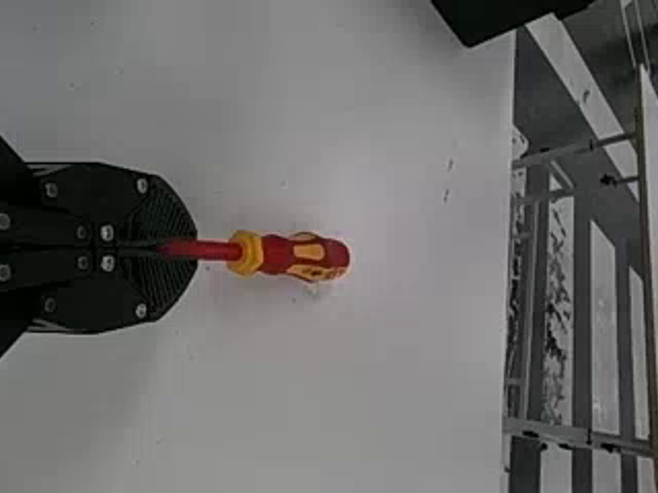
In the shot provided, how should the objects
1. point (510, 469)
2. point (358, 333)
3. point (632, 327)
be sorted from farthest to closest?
point (632, 327) > point (510, 469) > point (358, 333)

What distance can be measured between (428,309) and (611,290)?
11.623ft

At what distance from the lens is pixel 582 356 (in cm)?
273.9

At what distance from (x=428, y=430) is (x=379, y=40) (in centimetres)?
36.4

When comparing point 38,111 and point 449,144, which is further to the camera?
point 449,144

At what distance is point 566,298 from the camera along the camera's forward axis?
2.670 m

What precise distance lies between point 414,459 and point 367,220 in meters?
0.206

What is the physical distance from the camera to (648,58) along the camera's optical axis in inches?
227.83

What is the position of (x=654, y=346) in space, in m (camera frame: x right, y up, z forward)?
(0.752, -0.230, 1.011)

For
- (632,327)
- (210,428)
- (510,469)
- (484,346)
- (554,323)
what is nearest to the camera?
(210,428)

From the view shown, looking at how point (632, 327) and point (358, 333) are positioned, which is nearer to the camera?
point (358, 333)

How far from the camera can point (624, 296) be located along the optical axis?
3.508 metres

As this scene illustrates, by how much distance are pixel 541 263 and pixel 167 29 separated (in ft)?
8.499

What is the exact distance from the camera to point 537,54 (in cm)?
302.9

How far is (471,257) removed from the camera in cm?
48.3

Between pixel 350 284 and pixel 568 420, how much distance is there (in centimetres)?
267.0

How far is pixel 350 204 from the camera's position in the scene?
1.195 ft

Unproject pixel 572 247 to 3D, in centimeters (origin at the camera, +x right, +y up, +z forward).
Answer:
(158.2, -0.7, 286.0)

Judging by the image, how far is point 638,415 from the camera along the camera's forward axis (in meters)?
3.383

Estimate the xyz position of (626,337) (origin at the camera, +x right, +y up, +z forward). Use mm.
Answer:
(2318, -715, 3422)

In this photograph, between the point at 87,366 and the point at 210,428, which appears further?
the point at 210,428

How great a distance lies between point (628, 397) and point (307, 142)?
3.868m

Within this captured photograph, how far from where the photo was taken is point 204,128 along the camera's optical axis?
0.280 meters
